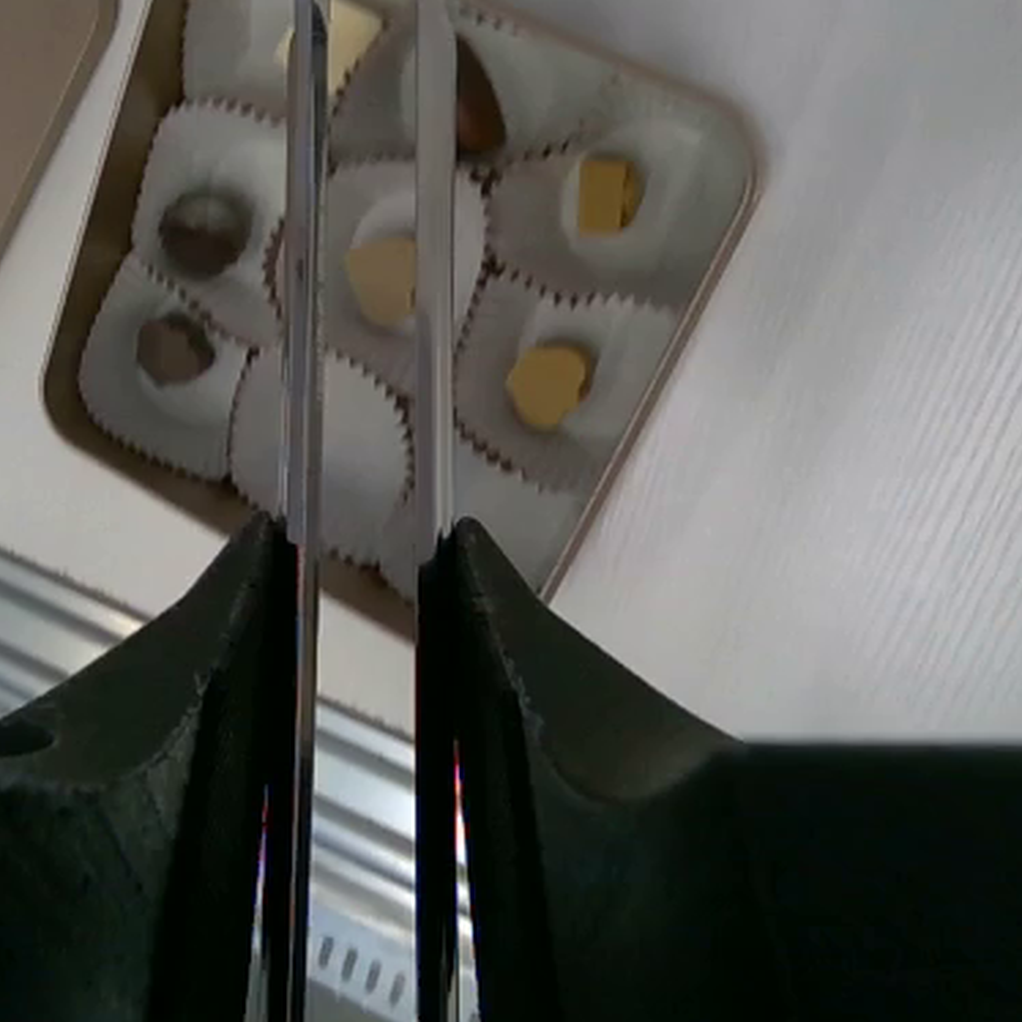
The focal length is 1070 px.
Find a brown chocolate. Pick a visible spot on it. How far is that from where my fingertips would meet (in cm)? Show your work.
Where the fingertips would meet: at (366, 529), depth ~ 14.9 cm
Brown chocolate: at (203, 225), depth ~ 36.5 cm
Ahead = object depth - fingertip depth = 36.5 - 14.9 = 21.6 cm
Right of the fingertips ~ -5.9 cm
Down from the fingertips ~ -7.7 cm
Distance = sqrt(ahead**2 + right**2 + down**2) = sqrt(21.6**2 + (-5.9)**2 + (-7.7)**2) = 23.7 cm
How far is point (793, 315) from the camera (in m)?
0.326
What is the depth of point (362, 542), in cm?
36.6
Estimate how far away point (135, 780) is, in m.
0.049
